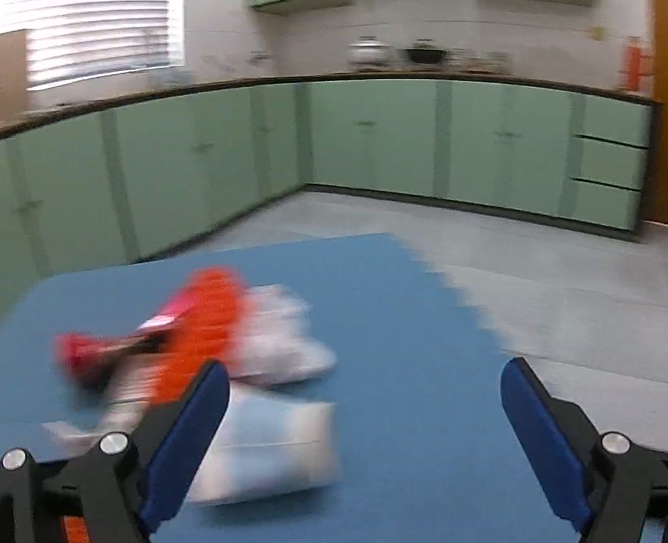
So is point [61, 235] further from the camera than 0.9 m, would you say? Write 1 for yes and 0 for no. 1
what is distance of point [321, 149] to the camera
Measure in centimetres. 242.6 cm.
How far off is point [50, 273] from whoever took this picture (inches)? Looks like 48.7 in.
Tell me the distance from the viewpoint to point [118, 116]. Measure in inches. I'd say 52.8 in.
